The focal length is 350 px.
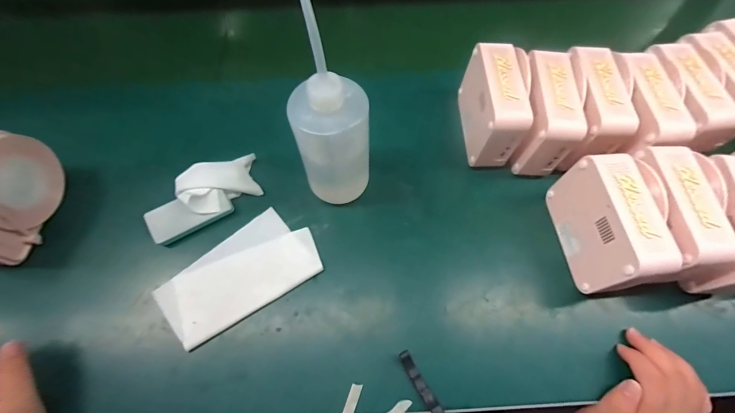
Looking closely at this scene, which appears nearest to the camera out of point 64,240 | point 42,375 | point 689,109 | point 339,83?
point 339,83

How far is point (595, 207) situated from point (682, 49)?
0.791 feet

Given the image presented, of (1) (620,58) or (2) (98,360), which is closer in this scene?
(2) (98,360)

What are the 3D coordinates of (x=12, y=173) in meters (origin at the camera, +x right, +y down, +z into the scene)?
(-0.370, -0.034, 0.362)

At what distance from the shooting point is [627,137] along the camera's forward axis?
380mm

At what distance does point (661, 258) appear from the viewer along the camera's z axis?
0.304 m

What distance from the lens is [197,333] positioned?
362 mm

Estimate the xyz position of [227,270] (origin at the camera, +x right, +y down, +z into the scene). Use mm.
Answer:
(-157, 71, 391)

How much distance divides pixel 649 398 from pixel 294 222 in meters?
0.394

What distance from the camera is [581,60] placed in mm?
399

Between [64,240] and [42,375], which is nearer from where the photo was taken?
[42,375]

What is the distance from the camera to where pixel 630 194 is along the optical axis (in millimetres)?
327

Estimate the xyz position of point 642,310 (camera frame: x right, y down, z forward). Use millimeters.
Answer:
(297, 113, 376)

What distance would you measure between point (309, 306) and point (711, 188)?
1.365ft

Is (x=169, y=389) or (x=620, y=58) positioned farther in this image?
(x=620, y=58)

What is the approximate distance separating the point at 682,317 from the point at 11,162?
727mm

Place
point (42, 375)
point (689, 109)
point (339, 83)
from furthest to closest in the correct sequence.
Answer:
point (689, 109)
point (42, 375)
point (339, 83)

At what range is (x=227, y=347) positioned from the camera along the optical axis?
0.361 metres

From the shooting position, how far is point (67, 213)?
425mm

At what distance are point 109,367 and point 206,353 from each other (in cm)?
9.6

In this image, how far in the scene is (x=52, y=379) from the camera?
33.5 centimetres

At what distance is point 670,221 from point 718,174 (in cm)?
7.7

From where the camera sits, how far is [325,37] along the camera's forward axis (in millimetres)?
721
